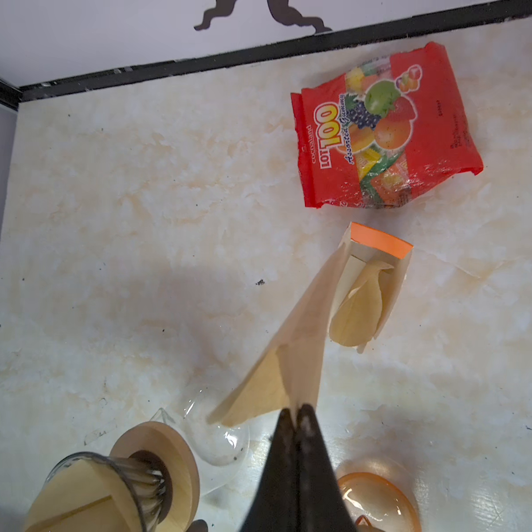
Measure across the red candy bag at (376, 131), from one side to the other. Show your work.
True size ≈ 15.1 cm
Opposite edges: (356, 68), (401, 204)
Apparent size = √((401 − 356)² + (204 − 68)²) = 143 px
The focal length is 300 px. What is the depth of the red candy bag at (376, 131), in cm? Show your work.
Distance from the camera = focal length × true size ÷ apparent size = 300 × 15.1 ÷ 143 = 31.7 cm
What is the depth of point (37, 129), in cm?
55.5
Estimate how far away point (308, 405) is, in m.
0.091
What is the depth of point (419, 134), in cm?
29.6
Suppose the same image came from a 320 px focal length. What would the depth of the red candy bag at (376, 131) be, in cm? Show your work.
Distance from the camera = focal length × true size ÷ apparent size = 320 × 15.1 ÷ 143 = 33.8 cm
